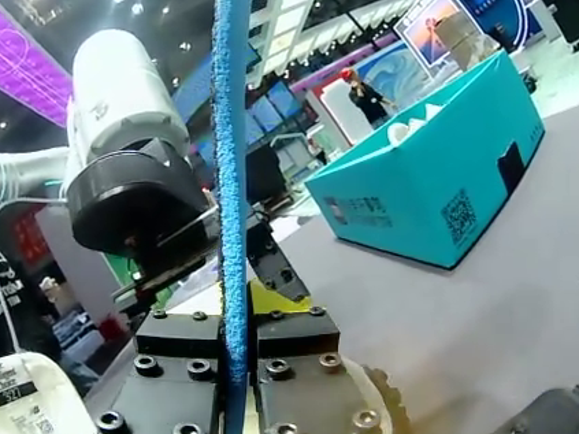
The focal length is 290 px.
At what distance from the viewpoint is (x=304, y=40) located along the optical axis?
768.7cm

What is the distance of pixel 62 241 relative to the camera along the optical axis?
3907 mm

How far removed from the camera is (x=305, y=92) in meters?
7.813

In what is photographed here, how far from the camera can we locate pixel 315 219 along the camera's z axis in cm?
93.4

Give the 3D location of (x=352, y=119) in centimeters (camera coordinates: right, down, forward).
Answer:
(175.0, -253.2, 736.2)

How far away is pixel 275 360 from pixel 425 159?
9.42 inches

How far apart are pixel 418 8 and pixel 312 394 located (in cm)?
834.5

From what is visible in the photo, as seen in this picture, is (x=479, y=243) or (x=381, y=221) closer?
(x=479, y=243)

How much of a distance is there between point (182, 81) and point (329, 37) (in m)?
4.724

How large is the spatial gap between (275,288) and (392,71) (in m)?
8.546

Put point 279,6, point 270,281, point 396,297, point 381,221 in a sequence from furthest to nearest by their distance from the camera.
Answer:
point 279,6 → point 381,221 → point 396,297 → point 270,281

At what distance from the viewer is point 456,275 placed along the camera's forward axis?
0.253 meters

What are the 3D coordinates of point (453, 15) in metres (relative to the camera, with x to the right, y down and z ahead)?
(2.387, -2.513, 2.750)

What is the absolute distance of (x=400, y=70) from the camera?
23.021 ft

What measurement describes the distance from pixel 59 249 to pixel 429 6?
379.06 inches

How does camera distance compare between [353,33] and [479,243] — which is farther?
[353,33]

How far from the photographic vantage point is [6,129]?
4.010 m

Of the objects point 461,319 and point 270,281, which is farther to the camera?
point 461,319

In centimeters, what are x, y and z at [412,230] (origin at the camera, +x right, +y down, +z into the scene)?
(13.7, 1.8, 30.1)

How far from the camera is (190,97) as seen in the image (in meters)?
7.180

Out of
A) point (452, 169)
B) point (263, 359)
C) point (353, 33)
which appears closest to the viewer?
point (263, 359)

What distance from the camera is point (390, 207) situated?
1.043 feet

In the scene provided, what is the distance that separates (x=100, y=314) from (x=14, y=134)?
488.5cm
